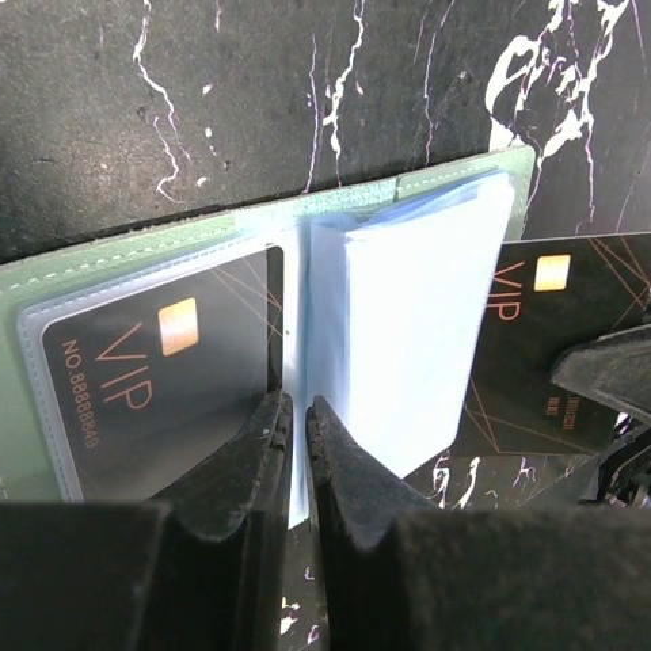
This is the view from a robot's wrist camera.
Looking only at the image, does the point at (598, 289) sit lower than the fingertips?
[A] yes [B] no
[B] no
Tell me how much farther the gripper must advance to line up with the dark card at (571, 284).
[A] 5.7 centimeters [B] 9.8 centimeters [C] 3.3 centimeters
[C] 3.3 centimeters
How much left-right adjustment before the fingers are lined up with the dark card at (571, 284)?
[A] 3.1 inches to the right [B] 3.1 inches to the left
[A] 3.1 inches to the right
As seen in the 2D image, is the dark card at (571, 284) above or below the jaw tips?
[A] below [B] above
[B] above
